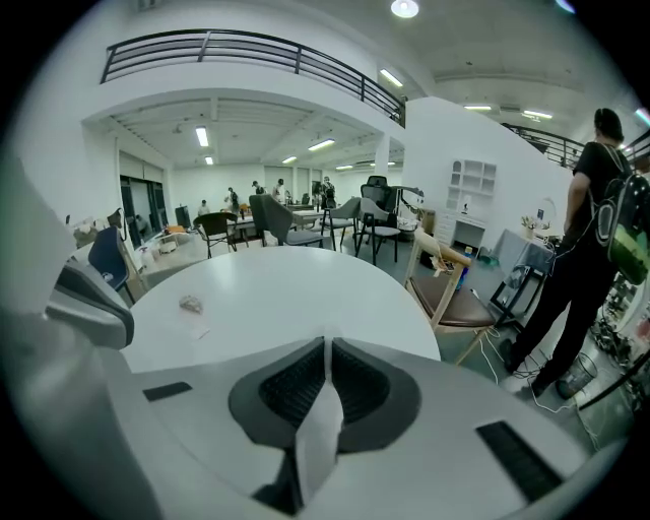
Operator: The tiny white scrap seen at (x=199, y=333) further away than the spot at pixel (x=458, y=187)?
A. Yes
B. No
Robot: B
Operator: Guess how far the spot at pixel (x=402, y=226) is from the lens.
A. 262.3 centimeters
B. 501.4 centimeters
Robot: A
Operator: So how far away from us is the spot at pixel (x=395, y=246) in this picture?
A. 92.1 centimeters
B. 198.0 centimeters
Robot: B
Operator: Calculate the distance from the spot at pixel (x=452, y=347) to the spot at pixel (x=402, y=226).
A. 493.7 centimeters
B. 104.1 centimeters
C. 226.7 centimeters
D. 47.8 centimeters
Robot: C
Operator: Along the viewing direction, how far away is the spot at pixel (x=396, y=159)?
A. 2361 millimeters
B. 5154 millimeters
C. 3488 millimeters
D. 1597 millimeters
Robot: B
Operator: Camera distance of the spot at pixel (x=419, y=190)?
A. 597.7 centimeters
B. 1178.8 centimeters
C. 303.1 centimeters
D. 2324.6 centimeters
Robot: C
